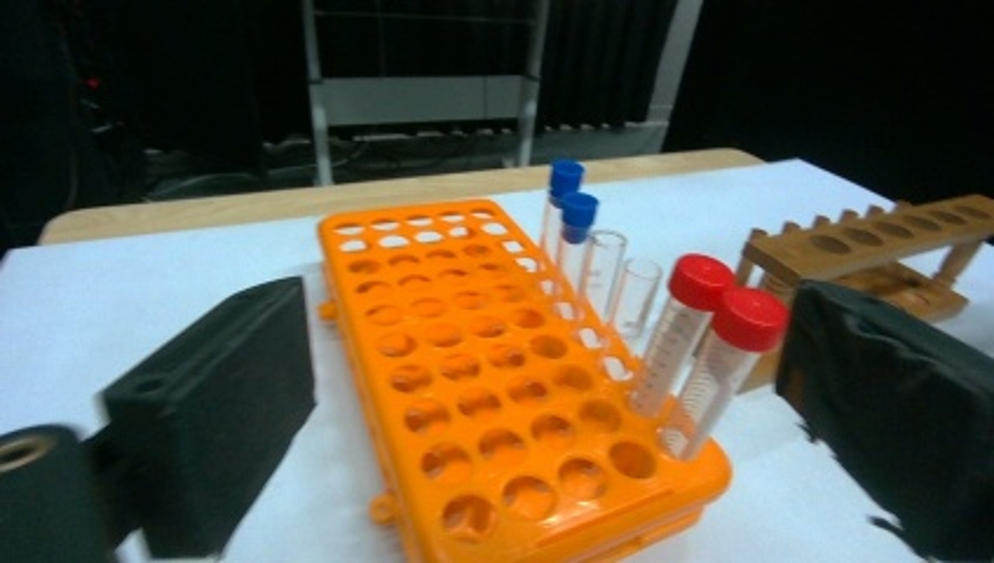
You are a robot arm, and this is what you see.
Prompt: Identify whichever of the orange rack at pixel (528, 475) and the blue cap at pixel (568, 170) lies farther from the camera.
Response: the blue cap

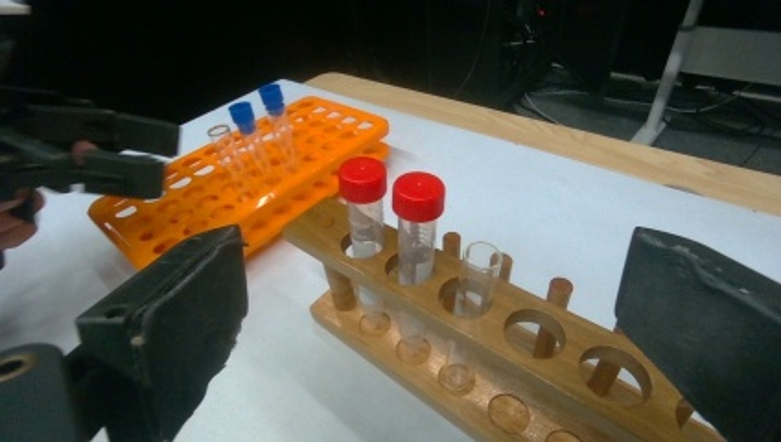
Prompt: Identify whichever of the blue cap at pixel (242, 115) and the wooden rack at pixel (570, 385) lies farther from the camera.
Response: the blue cap

